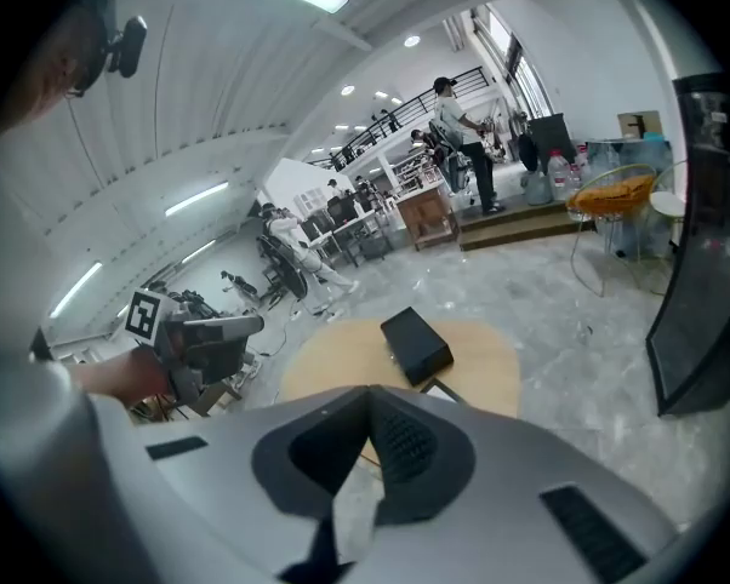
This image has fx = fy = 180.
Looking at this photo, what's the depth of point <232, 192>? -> Roughly 3.229 m
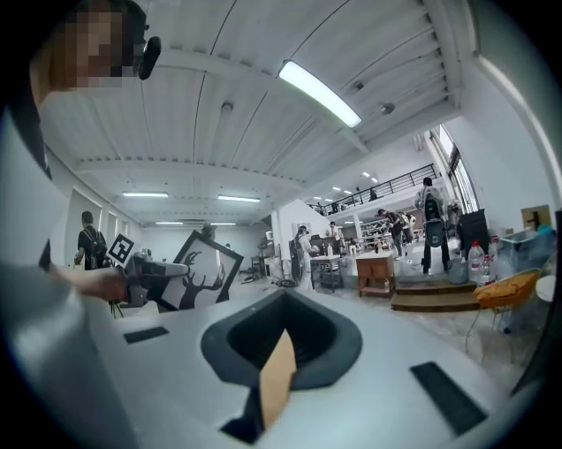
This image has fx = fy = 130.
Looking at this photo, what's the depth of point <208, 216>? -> Roughly 4.971 m
